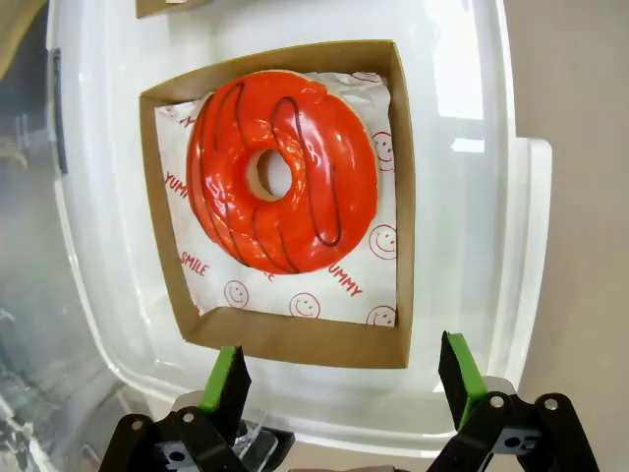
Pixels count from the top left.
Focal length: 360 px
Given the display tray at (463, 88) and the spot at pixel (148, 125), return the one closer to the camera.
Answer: display tray at (463, 88)
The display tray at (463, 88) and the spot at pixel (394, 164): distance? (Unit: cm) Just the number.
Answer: 4.8
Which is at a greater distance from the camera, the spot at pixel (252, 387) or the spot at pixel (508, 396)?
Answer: spot at pixel (252, 387)
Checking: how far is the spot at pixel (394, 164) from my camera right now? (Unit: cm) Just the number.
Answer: 15.5
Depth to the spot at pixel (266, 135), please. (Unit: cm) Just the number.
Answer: 13.8
